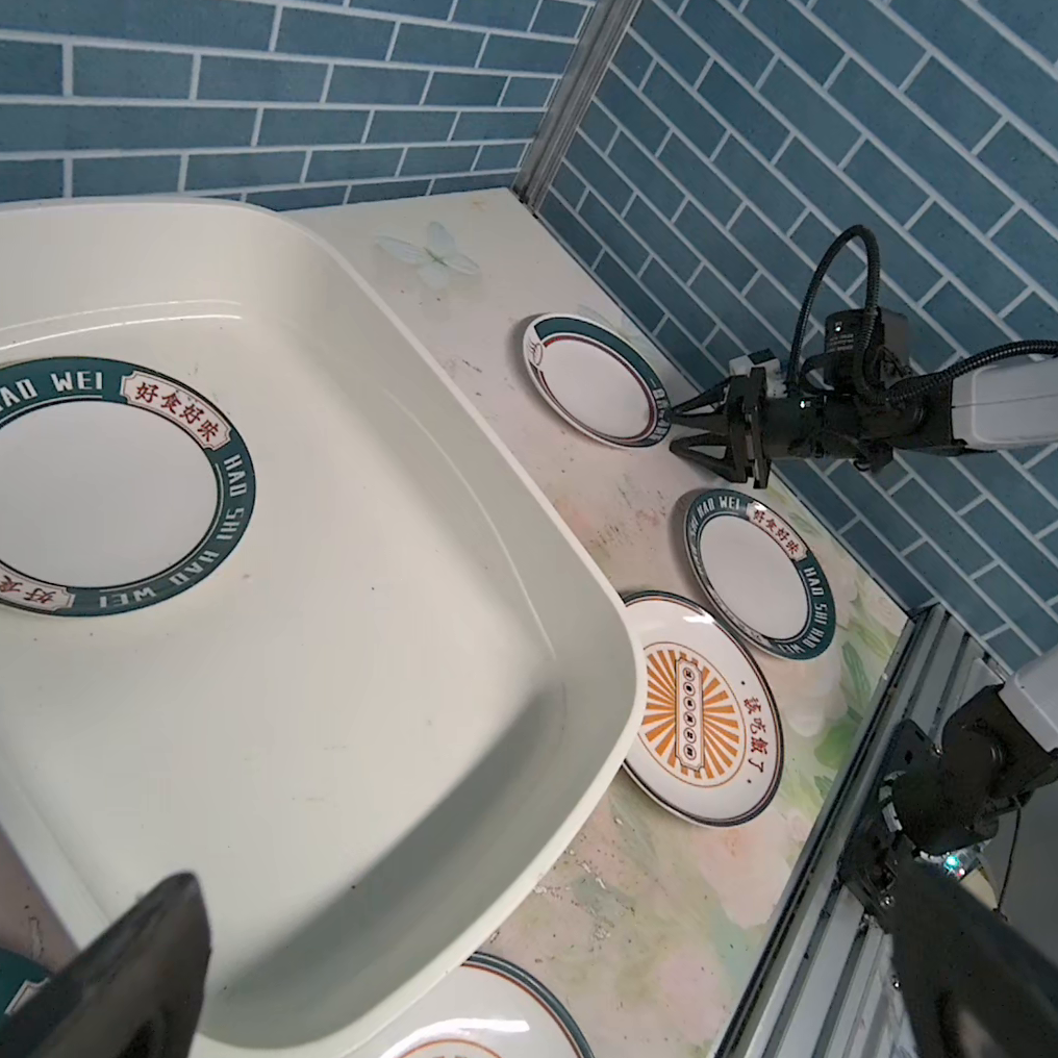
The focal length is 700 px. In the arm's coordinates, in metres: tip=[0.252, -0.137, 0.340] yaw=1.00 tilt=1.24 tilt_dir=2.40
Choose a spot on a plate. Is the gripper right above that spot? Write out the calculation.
Plate: pixel (77, 477)
Where the gripper would land: below the image
Error right in the image ≈ -0.159 m
Error up in the image ≈ 0.268 m
Image right, in the arm's axes = (cos(yaw), sin(yaw)) = (cos(1.00), sin(1.00)) = (0.540, 0.841)
Image up, in the arm's axes = (-sin(yaw), cos(yaw)) = (-0.841, 0.540)
Move = error right · image right + error up · image up = -0.159 · (0.540, 0.841) + 0.268 · (-0.841, 0.540) = (-0.311, 0.011) m
Goal = tip + move = (0.252, -0.137) + (-0.311, 0.011) = (-0.059, -0.126) m
Distance to move = √((-0.311)² + 0.011²) = 0.311 m
Lined up (within 0.02 m)? 0.311 ≥ 0.02, so no
